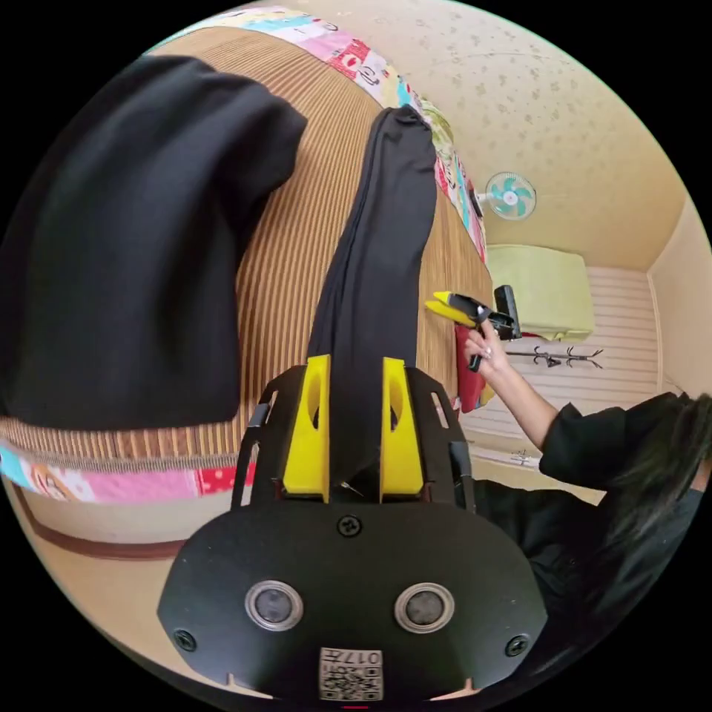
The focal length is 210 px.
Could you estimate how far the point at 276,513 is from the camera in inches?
1.85

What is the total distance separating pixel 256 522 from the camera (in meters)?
0.04

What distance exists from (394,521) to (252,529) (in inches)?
1.55

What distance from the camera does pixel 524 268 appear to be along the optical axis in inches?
59.24

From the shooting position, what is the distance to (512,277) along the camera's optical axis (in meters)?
1.57

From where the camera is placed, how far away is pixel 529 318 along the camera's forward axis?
1500 millimetres

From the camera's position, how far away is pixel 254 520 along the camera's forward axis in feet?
0.15

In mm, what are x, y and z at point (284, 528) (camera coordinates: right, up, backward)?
(-20, -44, -44)

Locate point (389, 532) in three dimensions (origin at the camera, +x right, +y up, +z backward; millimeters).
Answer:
(8, -44, -44)

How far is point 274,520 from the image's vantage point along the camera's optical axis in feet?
0.15

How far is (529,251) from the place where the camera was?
4.802 feet

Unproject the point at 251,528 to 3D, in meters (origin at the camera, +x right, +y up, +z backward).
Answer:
(-0.030, -0.045, -0.042)

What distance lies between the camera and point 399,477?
6.6 centimetres
